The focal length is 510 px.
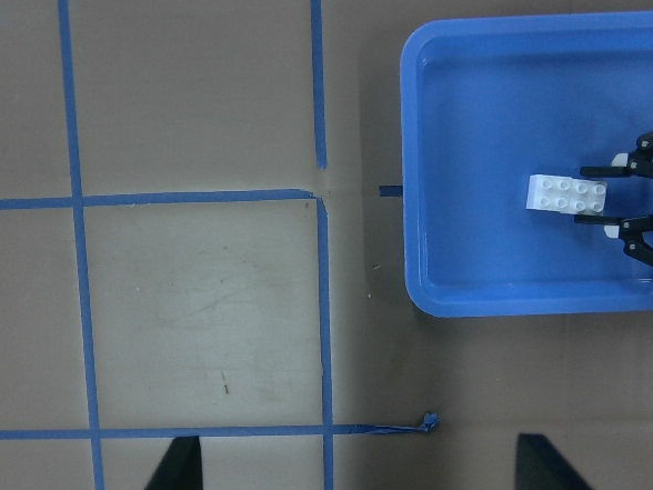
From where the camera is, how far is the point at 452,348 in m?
0.51

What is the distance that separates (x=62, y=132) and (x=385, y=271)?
13.56 inches

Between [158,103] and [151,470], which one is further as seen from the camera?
[151,470]

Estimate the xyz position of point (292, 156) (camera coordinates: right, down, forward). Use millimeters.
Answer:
(-33, -86, 500)

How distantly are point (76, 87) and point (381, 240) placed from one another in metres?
0.33

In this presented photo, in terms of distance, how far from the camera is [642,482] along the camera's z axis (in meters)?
0.52

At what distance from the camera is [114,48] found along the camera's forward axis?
1.624ft

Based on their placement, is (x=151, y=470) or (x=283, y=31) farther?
(x=151, y=470)

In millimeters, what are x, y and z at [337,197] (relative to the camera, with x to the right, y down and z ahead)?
(10, -46, 503)

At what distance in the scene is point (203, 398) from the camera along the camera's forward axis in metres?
0.52

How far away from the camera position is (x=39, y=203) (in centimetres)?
50.9

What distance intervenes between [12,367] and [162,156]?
0.27 metres

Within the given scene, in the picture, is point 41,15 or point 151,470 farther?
point 151,470

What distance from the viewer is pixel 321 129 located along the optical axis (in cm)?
49.7

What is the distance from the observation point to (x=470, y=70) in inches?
19.24

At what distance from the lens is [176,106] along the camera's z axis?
499 mm

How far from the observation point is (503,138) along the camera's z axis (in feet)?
1.62

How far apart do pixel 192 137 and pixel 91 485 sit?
0.38 meters

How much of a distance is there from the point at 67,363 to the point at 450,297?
0.39 meters

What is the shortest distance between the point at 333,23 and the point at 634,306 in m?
0.38

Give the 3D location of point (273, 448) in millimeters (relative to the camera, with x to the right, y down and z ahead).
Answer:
(-54, 210, 526)
